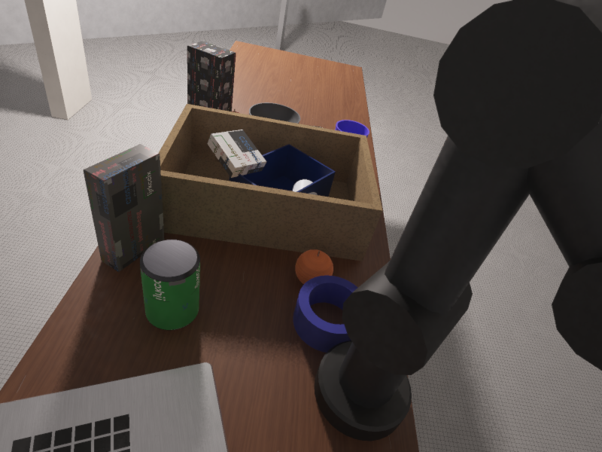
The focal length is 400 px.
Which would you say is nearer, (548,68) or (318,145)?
(548,68)

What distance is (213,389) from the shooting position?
1.624ft

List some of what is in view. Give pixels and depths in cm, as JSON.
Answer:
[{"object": "box", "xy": [236, 153], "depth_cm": 72.9}, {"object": "can", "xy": [171, 283], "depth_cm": 49.4}]

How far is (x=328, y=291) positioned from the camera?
629mm

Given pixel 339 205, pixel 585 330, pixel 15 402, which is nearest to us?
pixel 585 330

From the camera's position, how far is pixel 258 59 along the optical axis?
4.710 ft

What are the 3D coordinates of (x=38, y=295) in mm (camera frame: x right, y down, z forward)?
(-823, 218, 1256)

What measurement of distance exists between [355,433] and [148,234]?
0.420 m

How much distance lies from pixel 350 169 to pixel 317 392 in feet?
1.714

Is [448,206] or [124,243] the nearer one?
[448,206]

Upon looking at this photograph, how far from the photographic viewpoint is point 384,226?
0.828m

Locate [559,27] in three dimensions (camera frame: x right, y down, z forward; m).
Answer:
(0.132, -0.101, 0.205)

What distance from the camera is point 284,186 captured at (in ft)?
2.827

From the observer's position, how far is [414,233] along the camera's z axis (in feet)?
1.114

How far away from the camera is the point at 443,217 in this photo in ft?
1.014

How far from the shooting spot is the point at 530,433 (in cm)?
120.4

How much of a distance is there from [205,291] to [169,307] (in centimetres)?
10.0

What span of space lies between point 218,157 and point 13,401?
46.2 centimetres
